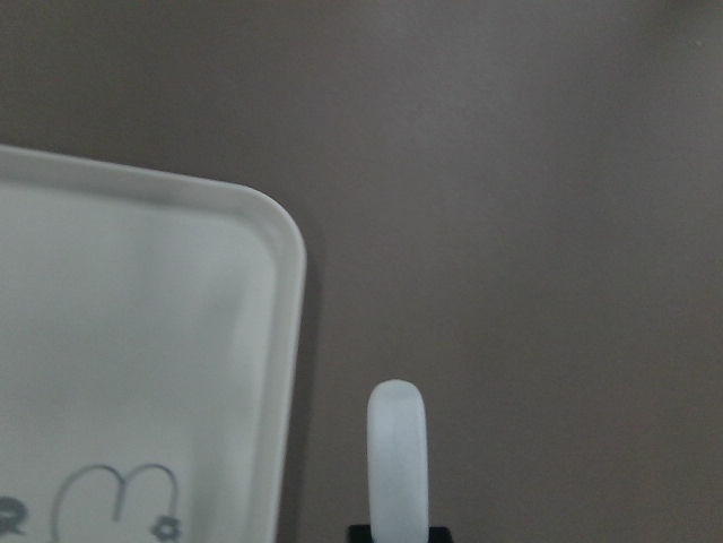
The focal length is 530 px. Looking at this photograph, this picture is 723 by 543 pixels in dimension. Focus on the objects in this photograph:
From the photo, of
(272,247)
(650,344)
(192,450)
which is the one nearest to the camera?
(192,450)

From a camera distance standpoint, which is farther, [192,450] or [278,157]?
[278,157]

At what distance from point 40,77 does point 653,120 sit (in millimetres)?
364

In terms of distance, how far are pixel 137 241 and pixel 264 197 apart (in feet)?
0.19

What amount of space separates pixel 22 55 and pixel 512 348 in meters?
0.27

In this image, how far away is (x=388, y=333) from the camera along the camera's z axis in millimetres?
255

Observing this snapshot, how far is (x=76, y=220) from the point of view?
22.0 centimetres

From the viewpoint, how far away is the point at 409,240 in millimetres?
272

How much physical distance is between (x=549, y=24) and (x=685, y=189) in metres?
0.14

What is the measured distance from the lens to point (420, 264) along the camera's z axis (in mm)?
270

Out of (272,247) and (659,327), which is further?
(659,327)

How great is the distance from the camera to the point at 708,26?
407 mm

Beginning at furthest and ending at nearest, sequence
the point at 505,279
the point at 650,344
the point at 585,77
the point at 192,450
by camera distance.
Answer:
the point at 585,77 > the point at 650,344 > the point at 505,279 > the point at 192,450

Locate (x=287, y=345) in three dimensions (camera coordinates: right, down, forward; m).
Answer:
(-0.032, 0.031, 0.229)

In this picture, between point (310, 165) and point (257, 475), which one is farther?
point (310, 165)

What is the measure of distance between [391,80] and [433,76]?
2.8 centimetres

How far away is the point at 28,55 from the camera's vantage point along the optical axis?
0.23 metres

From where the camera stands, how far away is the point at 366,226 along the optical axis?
0.27m

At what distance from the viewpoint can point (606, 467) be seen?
0.28 m

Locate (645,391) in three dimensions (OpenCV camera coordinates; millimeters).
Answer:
(161, 67, 299)

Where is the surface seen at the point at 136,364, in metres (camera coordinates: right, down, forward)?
(-0.092, 0.037, 0.213)

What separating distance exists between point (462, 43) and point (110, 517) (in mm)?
303

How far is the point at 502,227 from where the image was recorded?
294 mm
